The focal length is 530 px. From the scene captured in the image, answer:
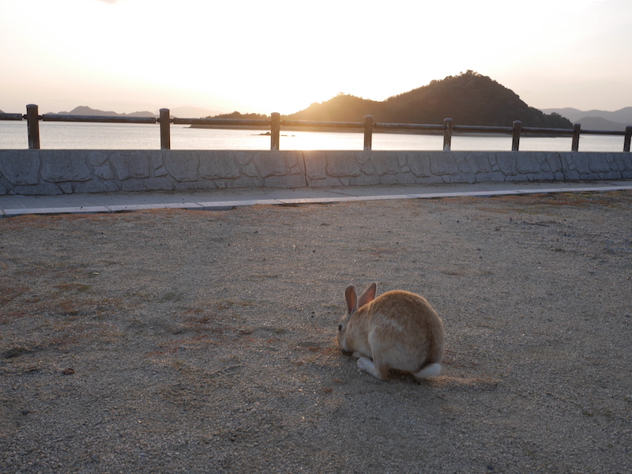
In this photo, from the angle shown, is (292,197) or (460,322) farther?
(292,197)

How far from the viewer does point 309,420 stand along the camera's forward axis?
8.06 feet

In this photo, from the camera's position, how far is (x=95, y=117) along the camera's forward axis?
376 inches

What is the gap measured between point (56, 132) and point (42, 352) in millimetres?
64572

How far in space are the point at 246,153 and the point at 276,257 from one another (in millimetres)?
5520

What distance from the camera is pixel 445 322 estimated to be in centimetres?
376

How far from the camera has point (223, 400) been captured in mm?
2611

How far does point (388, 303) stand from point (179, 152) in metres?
7.85

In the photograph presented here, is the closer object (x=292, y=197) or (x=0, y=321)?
(x=0, y=321)

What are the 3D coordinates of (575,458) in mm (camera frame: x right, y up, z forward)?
(1105, -943, 2244)

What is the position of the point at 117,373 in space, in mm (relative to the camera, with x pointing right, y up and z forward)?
(-1080, -741, 2865)

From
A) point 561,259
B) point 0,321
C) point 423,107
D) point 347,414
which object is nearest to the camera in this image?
point 347,414

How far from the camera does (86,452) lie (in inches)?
85.9

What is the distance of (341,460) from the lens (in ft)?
7.14

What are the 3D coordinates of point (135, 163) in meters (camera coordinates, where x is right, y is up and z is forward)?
(-3.28, 1.33, 9.59)

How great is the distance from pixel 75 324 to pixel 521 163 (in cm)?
1308

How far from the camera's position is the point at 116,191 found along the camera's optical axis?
9.41 meters

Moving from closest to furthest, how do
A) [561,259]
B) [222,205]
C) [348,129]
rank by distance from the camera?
[561,259] < [222,205] < [348,129]

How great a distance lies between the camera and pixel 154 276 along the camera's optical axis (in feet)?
15.2

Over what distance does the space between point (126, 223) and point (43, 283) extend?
2.45m

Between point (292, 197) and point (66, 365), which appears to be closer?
point (66, 365)

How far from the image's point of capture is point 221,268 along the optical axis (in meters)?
4.96

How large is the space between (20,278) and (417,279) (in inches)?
134
